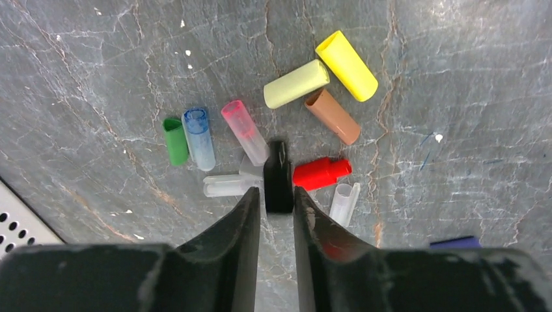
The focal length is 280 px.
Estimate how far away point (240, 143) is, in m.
0.159
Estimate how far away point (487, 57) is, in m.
0.113
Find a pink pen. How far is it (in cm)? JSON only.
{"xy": [234, 113], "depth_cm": 14.4}
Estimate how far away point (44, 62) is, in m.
0.158
